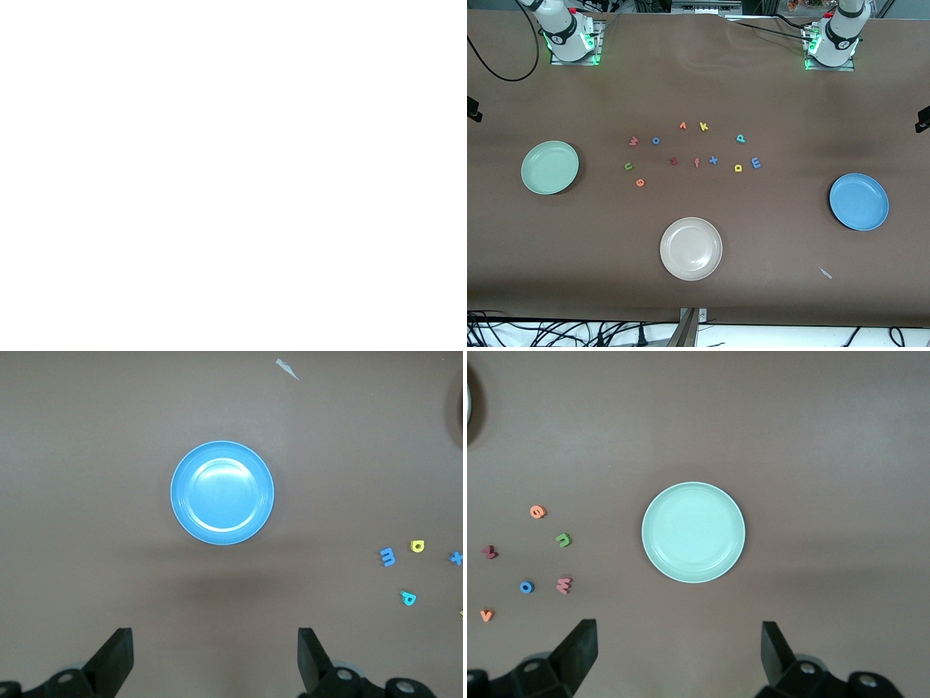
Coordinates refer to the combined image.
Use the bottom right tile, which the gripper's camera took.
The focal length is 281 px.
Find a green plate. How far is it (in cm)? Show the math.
Pixel: (693, 531)
Endpoints: (641, 532), (745, 532)
Apparent span = 745 - 641 = 104 px
Actual span: about 20.0 cm
Distance = focal length * actual span / apparent span = 281 * 20.0 / 104 = 54.0 cm
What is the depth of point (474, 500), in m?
0.56
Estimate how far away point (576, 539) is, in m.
0.57
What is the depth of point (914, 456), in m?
0.53
